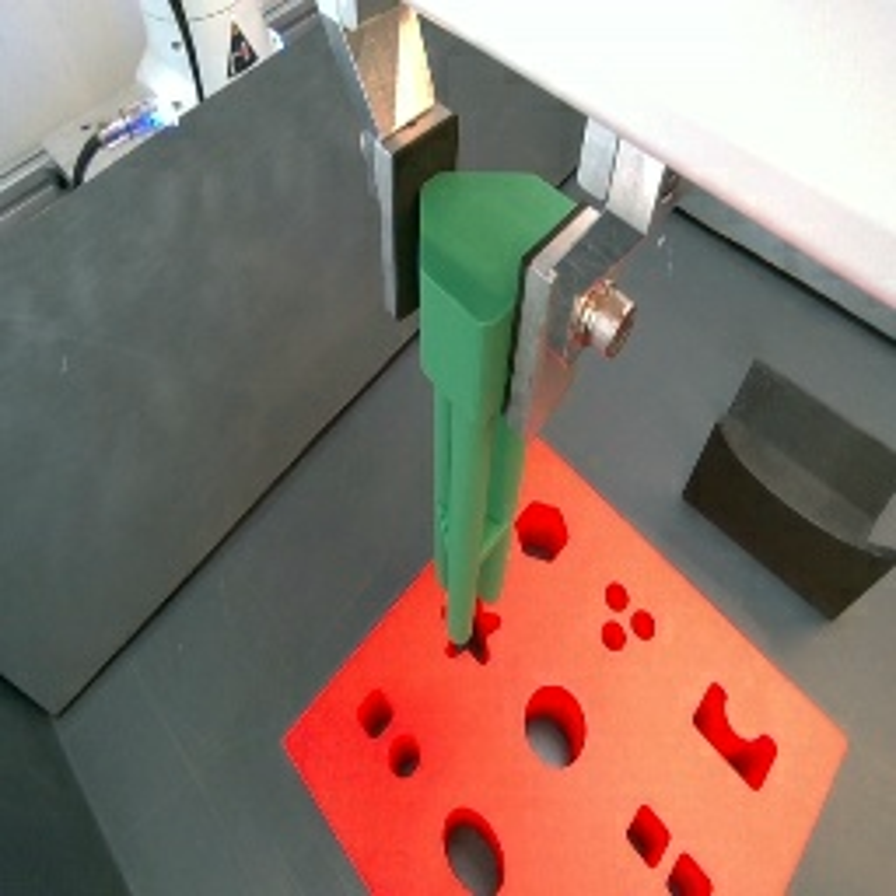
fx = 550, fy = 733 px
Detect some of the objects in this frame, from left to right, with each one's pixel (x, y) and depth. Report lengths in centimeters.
red board with holes: [603, 726]; 31.4 cm
black curved block: [792, 481]; 43.3 cm

